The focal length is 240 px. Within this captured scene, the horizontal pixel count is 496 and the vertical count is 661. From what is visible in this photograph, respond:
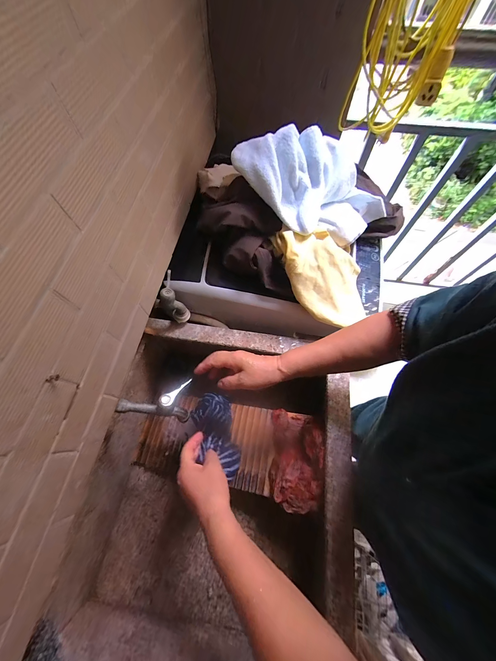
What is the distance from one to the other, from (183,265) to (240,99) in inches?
24.42

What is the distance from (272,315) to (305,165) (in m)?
0.30

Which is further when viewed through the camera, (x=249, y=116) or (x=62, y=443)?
(x=249, y=116)

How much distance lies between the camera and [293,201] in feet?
1.55

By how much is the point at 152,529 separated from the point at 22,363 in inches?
23.57

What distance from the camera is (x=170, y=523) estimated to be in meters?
0.62

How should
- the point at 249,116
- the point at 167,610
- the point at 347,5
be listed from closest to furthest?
the point at 347,5 < the point at 167,610 < the point at 249,116

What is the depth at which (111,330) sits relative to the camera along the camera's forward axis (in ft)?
1.14

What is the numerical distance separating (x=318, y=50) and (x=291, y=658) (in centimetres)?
92.7

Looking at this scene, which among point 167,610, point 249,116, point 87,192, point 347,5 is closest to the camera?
point 87,192

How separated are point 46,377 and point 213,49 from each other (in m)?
1.02

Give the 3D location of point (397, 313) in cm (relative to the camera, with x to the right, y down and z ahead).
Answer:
(22.1, -2.6, 35.4)

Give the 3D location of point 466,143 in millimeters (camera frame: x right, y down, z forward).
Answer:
(664, -569, 713)

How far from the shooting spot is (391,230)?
0.59m

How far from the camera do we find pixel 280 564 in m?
0.56

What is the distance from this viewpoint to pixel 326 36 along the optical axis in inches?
17.10

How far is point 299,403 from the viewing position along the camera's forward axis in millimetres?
760

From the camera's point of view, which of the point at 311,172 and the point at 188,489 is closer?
the point at 188,489

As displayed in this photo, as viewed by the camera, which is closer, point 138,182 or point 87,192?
point 87,192

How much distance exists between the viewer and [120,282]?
351 mm

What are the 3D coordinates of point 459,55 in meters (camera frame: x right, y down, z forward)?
(0.518, -0.674, 0.569)

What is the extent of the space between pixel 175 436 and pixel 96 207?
532mm

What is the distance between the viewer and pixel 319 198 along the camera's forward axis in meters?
0.49
